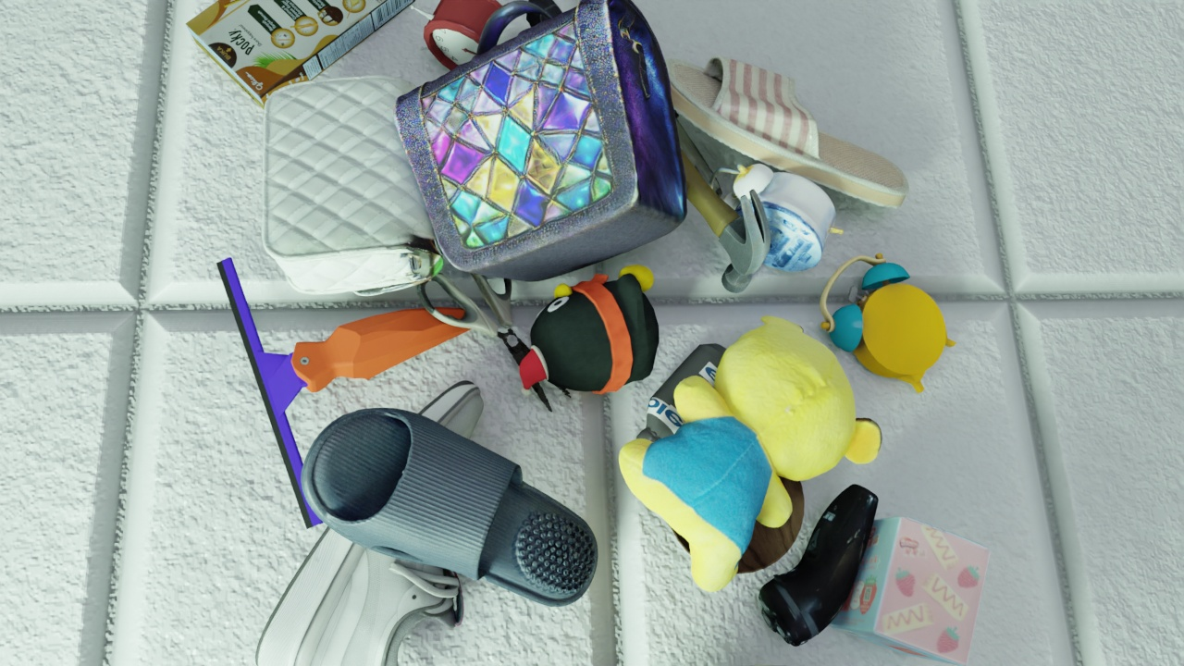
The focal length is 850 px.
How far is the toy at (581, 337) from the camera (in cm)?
71.1
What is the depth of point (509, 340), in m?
0.73
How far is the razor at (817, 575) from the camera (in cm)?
69.6
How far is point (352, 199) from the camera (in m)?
0.69
